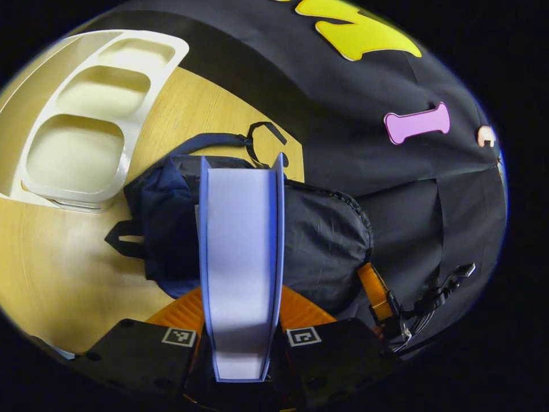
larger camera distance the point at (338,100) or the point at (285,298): The point at (338,100).
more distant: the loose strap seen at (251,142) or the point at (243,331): The loose strap seen at (251,142).
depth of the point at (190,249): 21.3 centimetres.
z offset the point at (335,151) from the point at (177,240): 44.6 centimetres.
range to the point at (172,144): 25.6 centimetres.
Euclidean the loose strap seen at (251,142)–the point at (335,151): 39.3 centimetres.
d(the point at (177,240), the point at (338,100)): 51.4 centimetres.
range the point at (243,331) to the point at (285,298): 3.9 centimetres.
